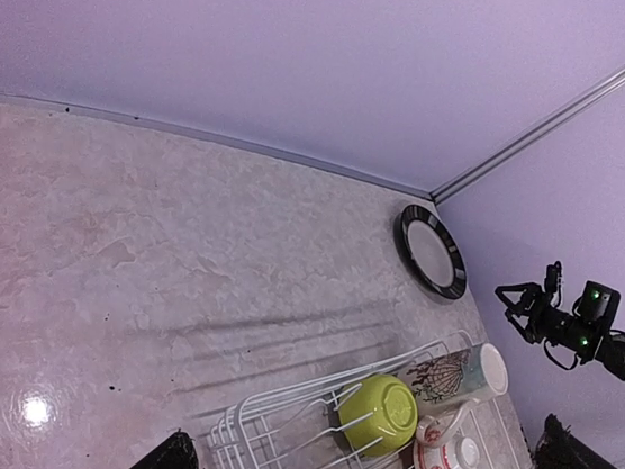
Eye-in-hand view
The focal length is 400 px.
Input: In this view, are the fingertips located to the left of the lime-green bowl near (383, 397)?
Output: Yes.
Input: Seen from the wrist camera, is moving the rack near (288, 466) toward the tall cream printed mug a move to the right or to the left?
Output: Right.
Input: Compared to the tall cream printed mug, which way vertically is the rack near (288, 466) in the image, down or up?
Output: Down.
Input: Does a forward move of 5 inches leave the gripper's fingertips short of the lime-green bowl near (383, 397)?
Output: Yes.
